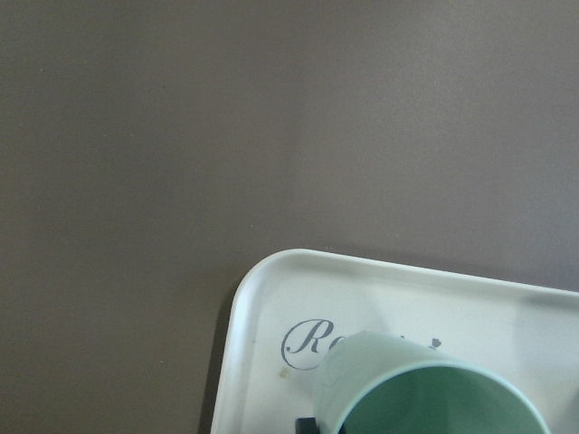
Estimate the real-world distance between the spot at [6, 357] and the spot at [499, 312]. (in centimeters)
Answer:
26.4 centimeters
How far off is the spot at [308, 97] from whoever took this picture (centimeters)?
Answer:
24.3 centimeters
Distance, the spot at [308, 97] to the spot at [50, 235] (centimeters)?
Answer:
15.9 centimeters
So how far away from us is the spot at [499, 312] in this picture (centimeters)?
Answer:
24.0 centimeters
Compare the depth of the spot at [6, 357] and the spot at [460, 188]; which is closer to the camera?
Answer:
the spot at [6, 357]
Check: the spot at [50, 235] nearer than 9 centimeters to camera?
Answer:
no
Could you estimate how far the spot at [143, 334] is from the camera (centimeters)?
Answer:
21.9 centimeters
